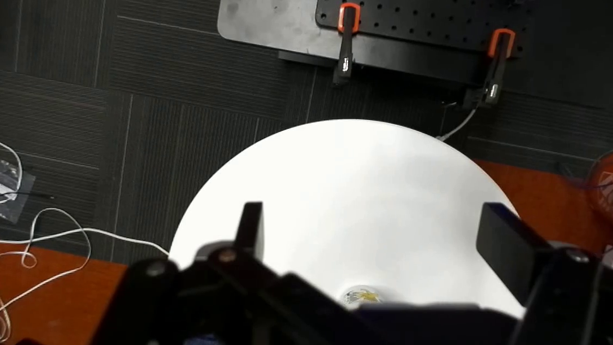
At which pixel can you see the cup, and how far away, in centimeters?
[351, 295], 58.5 centimeters

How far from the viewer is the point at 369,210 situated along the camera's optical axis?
2.048 ft

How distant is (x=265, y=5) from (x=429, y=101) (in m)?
0.864

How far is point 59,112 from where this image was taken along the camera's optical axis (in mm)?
1356

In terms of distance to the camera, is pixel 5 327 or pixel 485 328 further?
pixel 5 327

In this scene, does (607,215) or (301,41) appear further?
(607,215)

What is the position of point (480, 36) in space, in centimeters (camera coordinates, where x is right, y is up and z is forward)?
(24.5, 19.2, 57.1)

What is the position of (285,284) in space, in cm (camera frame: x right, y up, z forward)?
(-0.5, -2.6, 9.5)

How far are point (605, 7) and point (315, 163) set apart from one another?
456mm

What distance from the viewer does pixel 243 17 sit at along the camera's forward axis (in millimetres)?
587

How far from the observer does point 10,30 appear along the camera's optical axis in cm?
132.4

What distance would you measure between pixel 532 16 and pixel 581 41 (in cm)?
7.8

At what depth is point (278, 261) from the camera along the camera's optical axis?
641mm

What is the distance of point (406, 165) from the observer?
0.616 meters

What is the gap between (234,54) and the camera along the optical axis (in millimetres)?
1309

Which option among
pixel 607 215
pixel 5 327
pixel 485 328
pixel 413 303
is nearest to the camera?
pixel 485 328

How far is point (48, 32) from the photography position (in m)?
1.318

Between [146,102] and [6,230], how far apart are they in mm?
713
